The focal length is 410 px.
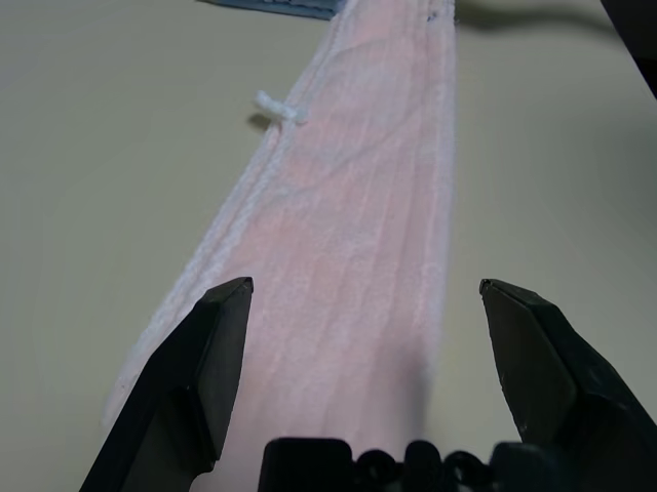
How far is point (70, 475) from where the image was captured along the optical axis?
0.500ft

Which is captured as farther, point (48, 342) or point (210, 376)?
point (48, 342)

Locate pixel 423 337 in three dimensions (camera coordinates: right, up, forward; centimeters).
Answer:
(4.5, -4.1, 19.2)

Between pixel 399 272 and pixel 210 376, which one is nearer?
pixel 210 376

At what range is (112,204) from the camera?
245 millimetres

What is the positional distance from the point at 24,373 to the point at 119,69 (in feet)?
0.929

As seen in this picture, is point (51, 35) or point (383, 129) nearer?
point (383, 129)

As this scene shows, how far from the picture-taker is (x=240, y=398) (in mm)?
170

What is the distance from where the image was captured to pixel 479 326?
0.196 m

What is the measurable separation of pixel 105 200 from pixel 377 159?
17.2 centimetres

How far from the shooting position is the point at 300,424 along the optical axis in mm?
165

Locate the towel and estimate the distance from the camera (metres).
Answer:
[359, 205], 0.235 metres

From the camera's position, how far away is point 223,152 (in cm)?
27.9

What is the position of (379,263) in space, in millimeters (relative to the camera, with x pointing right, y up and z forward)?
(26, -7, 213)

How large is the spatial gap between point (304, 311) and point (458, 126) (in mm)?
195

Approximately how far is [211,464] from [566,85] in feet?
1.292

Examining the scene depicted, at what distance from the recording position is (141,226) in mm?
234

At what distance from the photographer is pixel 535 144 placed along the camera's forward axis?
29.0 centimetres
